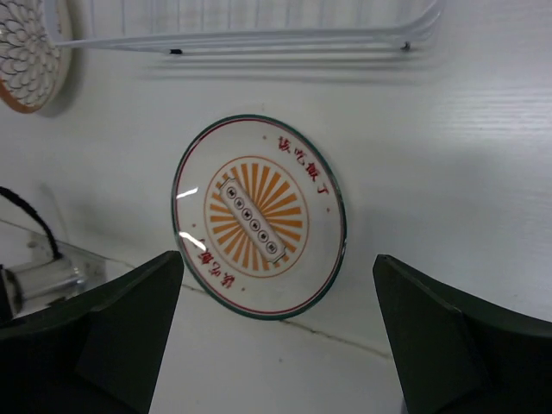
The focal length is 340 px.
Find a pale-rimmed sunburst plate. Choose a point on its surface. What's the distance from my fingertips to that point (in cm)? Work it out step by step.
Where the fingertips would meet: pixel (275, 260), depth ≈ 14.9 cm
Pale-rimmed sunburst plate: pixel (260, 211), depth ≈ 34.0 cm
Forward = object depth - fingertip depth = 34.0 - 14.9 = 19.1 cm
Right of the fingertips ≈ -1.9 cm
Down from the fingertips ≈ -2.1 cm
Total distance = sqrt(forward^2 + right^2 + down^2) = sqrt(19.1^2 + (-1.9)^2 + (-2.1)^2) = 19.3 cm
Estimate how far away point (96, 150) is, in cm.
45.2
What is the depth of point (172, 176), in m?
0.391
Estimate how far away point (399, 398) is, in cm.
30.1
